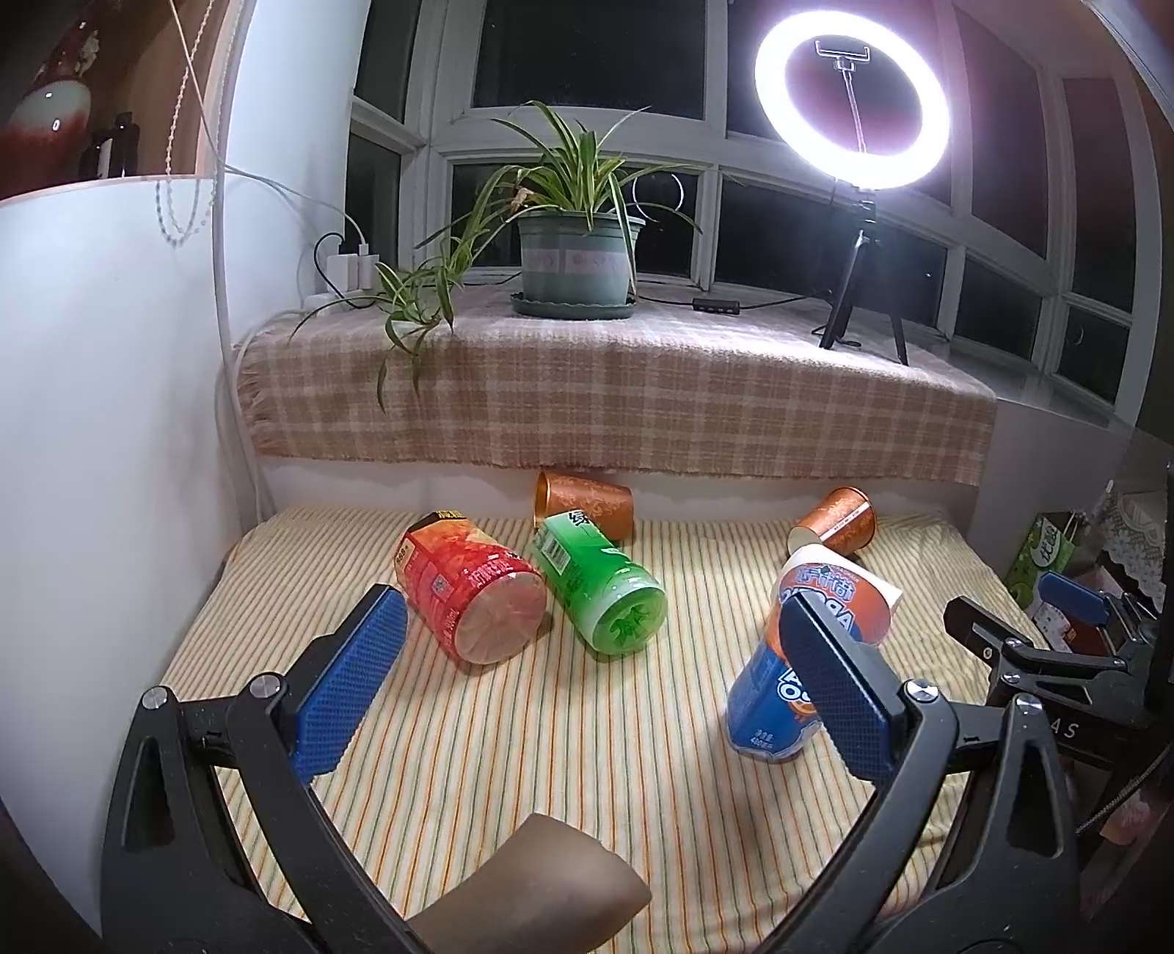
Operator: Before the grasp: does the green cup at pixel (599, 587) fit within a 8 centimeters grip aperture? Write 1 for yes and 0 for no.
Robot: 1
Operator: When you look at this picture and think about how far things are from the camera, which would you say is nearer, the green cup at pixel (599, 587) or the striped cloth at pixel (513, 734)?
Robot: The striped cloth.
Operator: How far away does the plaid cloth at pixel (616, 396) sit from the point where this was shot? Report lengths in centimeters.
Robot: 39.4 centimeters.
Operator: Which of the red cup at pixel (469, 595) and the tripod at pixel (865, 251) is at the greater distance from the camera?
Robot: The tripod.
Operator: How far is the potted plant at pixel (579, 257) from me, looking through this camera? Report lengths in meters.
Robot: 0.433 meters.
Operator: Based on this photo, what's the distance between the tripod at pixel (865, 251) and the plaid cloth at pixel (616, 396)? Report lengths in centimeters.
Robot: 34.7 centimeters.
